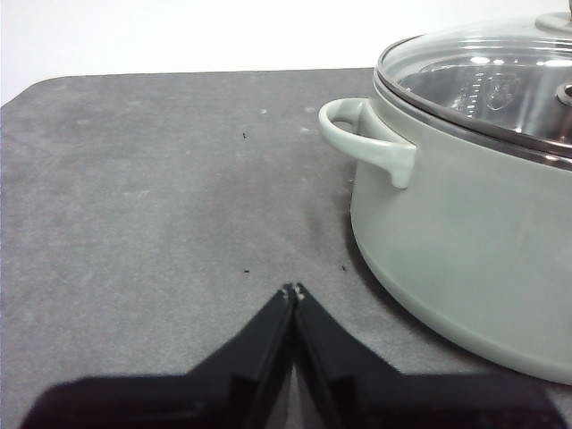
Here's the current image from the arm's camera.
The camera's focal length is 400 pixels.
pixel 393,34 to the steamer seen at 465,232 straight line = 0.651 meters
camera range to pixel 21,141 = 0.490 meters
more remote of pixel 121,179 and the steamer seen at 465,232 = pixel 121,179
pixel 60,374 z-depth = 0.233 meters
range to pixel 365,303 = 0.277 meters
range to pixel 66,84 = 0.676 meters
